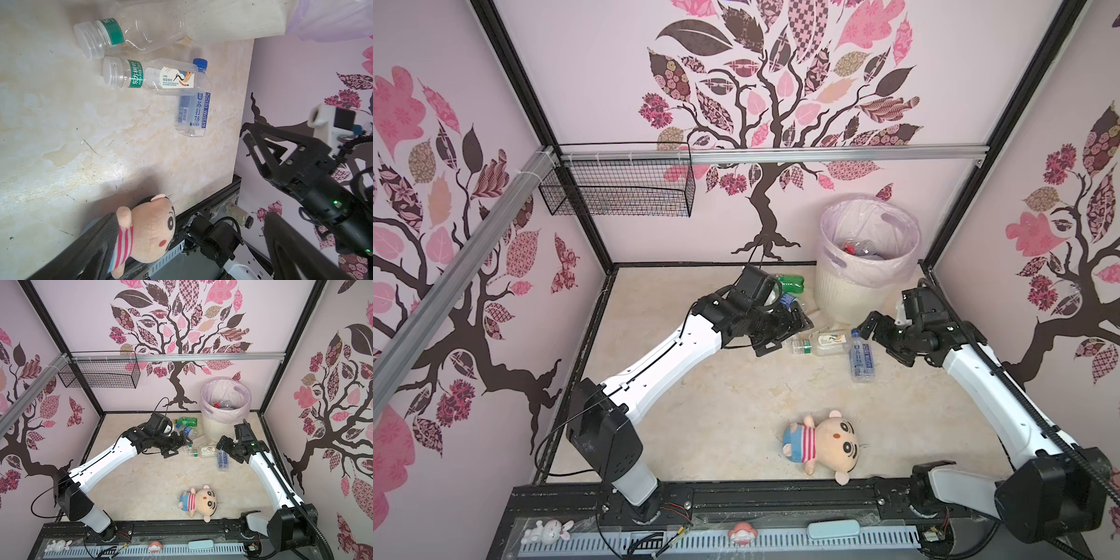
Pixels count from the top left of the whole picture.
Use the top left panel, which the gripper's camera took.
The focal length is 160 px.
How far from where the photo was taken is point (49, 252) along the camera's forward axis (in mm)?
258

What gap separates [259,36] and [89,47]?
267 millimetres

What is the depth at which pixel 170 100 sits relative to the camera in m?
0.349

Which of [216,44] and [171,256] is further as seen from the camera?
[171,256]

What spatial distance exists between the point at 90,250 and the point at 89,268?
0.58 inches

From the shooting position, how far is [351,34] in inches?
7.25

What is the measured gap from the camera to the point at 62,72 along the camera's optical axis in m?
0.213

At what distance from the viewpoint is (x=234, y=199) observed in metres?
0.699

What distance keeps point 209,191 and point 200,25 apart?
1.500ft

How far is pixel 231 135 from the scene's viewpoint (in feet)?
1.888

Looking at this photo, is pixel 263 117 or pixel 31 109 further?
pixel 263 117

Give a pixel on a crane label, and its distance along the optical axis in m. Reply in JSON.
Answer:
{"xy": [177, 78], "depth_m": 0.275}

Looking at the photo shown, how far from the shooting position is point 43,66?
0.654ft

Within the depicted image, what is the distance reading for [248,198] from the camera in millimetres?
705

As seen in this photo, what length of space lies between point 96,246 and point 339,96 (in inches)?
25.35

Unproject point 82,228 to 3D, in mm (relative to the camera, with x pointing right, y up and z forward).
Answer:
(-183, -144, 283)

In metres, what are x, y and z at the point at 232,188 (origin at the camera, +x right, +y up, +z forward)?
(0.193, -0.191, 0.668)

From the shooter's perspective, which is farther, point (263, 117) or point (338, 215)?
point (263, 117)
